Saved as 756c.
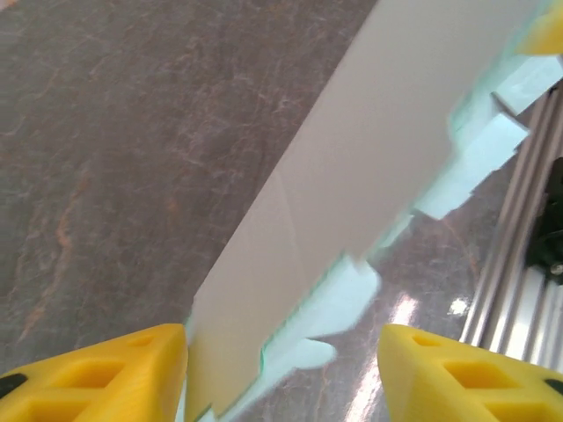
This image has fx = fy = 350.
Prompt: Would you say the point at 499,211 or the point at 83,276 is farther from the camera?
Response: Farther: the point at 499,211

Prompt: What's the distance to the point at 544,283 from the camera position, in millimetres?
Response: Its depth is about 438 millimeters.

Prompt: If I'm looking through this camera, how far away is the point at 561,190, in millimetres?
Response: 479 millimeters or so.

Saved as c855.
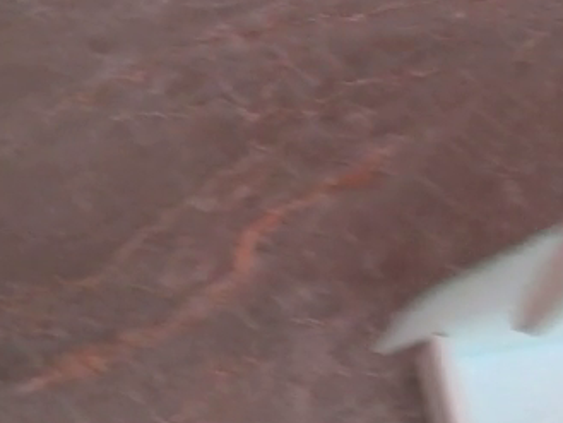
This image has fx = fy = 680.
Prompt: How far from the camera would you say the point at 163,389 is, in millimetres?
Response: It's roughly 261 millimeters from the lens.

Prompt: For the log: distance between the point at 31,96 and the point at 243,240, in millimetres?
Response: They're about 113 millimeters apart.

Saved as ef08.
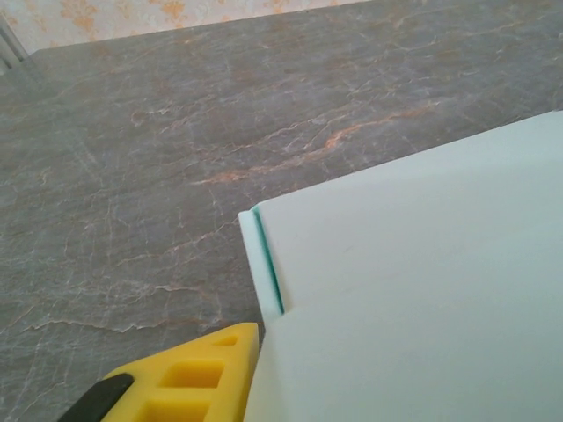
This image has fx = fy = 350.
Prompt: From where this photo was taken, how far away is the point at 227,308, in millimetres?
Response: 163 millimeters from the camera.

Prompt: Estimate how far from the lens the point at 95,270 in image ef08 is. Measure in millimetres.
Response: I'd estimate 194 millimeters.

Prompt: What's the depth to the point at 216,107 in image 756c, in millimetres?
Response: The camera is 451 millimeters from the point at 216,107 in image 756c.

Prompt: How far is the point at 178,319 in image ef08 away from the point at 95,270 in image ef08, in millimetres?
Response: Estimated: 67 millimeters.

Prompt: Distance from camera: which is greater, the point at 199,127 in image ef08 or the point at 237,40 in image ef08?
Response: My answer is the point at 237,40 in image ef08.

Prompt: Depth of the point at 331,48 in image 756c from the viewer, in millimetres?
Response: Roughly 530 millimeters.

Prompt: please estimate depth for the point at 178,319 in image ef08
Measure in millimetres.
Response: It's roughly 164 millimeters from the lens.

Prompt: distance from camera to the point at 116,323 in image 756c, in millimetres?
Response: Roughly 335 millimeters from the viewpoint.

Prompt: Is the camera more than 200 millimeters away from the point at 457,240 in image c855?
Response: Yes.

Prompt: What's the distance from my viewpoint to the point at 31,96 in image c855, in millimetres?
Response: Its depth is about 315 millimeters.

